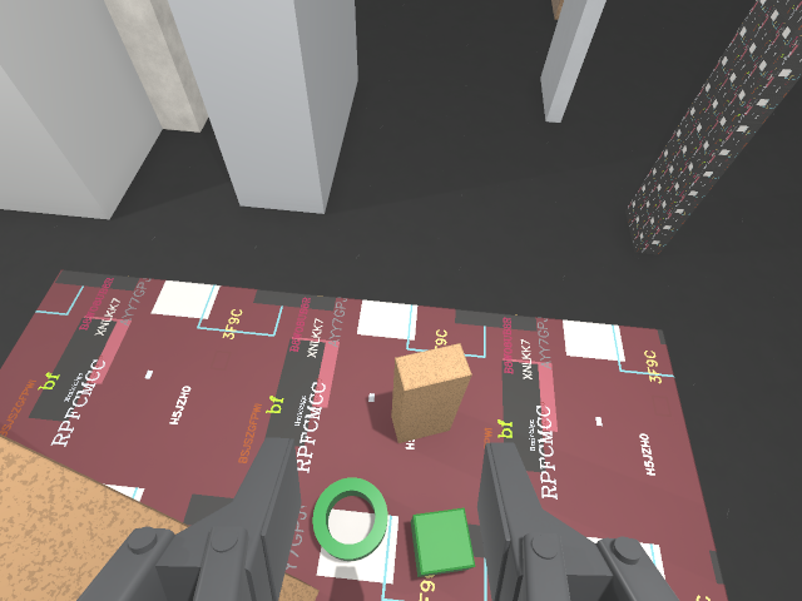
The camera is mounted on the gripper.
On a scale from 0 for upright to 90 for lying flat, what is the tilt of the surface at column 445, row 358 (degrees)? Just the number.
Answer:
90
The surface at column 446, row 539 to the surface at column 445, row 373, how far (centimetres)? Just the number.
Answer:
11
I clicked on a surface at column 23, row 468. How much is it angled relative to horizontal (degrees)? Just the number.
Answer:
57
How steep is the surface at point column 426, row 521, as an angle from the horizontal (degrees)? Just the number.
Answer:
2
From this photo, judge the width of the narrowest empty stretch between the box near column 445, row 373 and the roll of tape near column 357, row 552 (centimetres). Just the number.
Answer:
4
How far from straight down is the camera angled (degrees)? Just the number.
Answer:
33
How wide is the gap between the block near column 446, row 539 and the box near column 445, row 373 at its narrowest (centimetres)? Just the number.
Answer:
5
